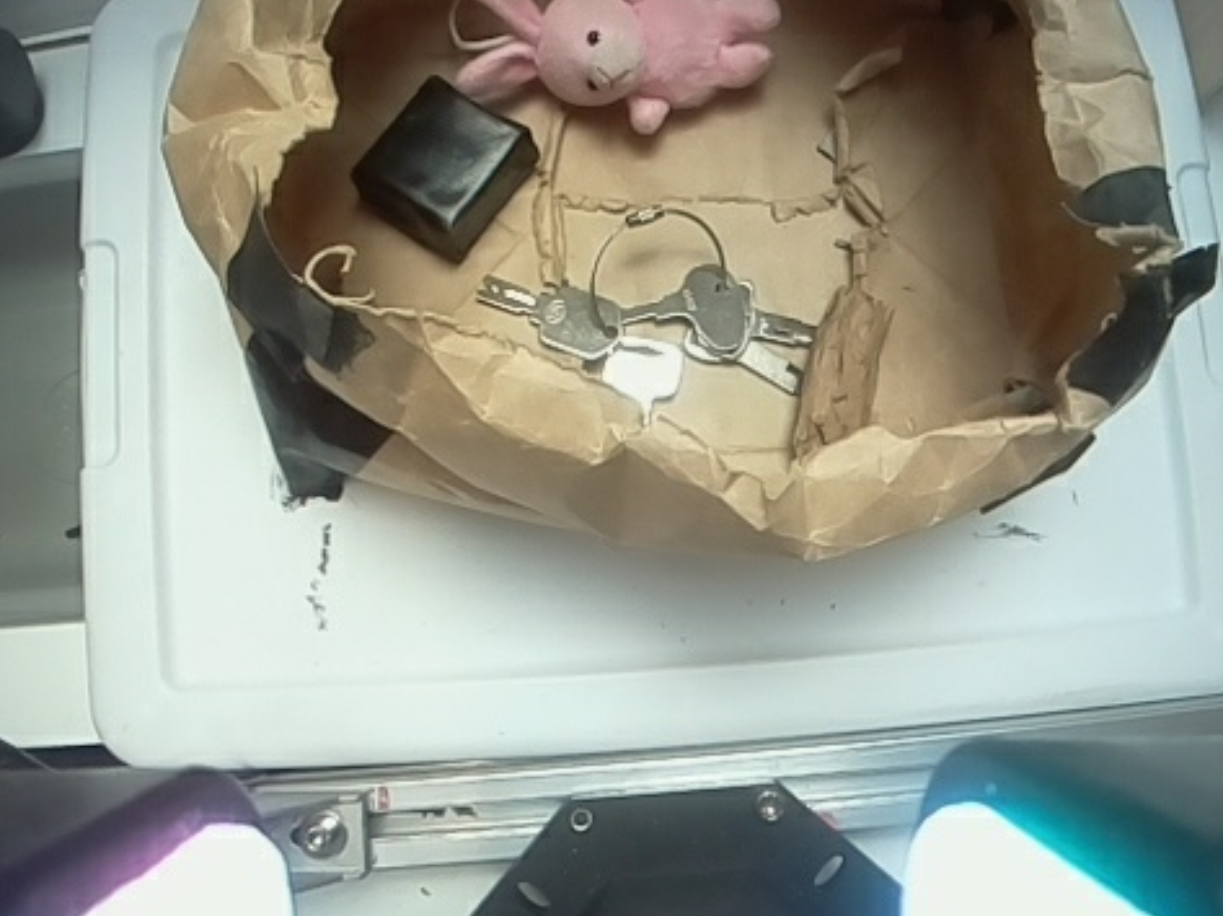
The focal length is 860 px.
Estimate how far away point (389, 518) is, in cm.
28.9
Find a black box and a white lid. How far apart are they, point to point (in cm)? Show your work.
Black box: at (446, 161), depth ~ 27.6 cm
White lid: at (639, 624), depth ~ 28.4 cm
Gap in the image plane ~ 16.5 cm
Depth gap = 28.4 - 27.6 = 0.8 cm
Straight-line distance = sqrt(gap in the image plane**2 + depth gap**2) = sqrt(16.5**2 + 0.8**2) = 16.5 cm
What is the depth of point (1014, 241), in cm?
28.7
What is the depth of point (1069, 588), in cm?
28.3
